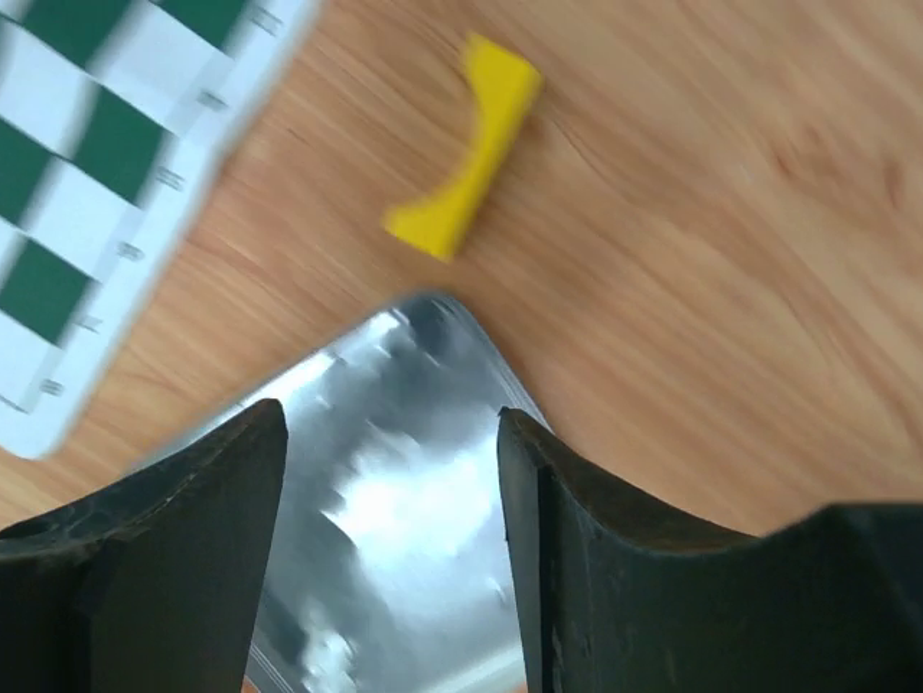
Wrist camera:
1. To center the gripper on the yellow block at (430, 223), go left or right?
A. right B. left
A
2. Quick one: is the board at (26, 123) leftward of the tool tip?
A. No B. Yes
B
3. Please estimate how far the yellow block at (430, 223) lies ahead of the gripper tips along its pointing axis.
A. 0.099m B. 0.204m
A
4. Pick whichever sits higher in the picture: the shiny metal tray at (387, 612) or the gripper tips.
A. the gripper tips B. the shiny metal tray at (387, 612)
A
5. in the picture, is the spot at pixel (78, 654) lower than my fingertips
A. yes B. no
A
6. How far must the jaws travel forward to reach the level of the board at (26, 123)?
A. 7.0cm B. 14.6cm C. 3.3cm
B
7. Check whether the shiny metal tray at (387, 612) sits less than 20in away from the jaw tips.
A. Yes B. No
A
